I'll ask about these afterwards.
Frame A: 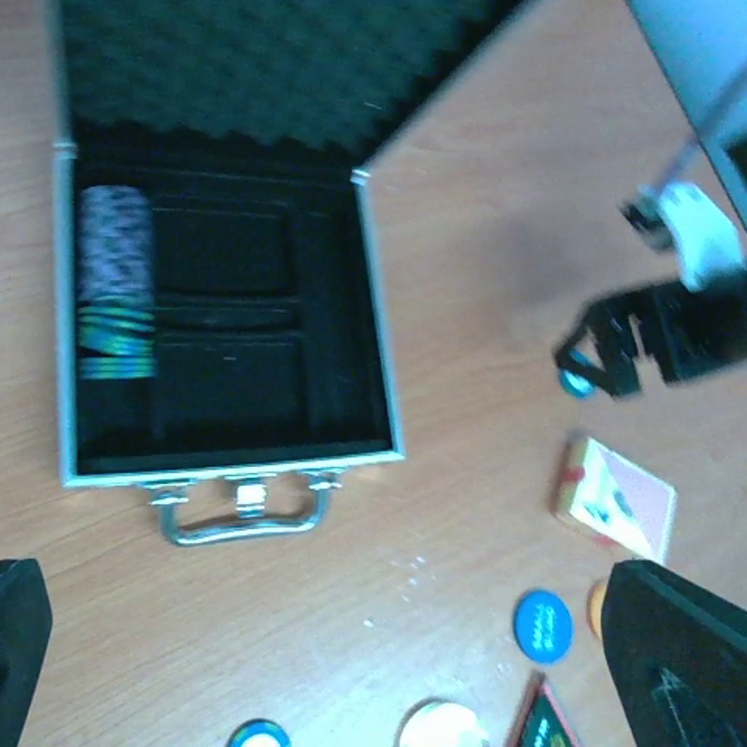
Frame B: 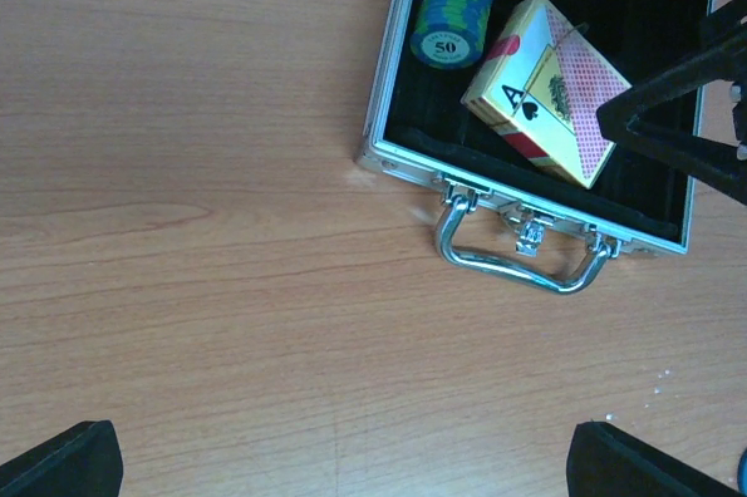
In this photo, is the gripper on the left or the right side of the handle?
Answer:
Left
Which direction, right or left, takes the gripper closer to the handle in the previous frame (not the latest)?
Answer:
Left
